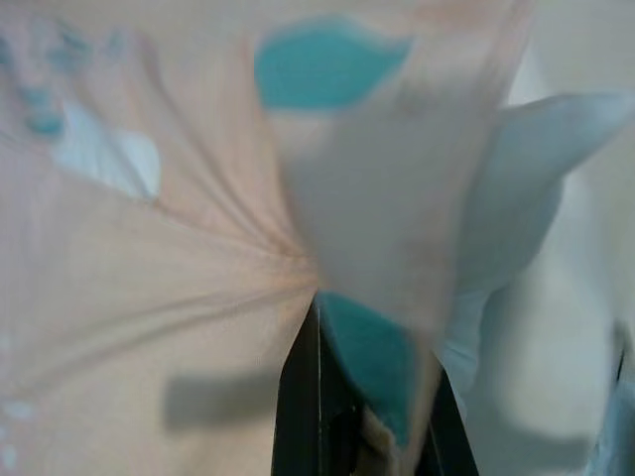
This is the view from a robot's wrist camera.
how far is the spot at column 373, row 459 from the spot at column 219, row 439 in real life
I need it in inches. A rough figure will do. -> 2 inches
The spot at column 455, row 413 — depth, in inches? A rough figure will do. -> 3 inches
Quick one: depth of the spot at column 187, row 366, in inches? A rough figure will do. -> 5 inches
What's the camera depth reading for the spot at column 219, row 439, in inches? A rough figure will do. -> 4 inches
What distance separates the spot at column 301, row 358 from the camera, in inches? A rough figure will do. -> 3 inches
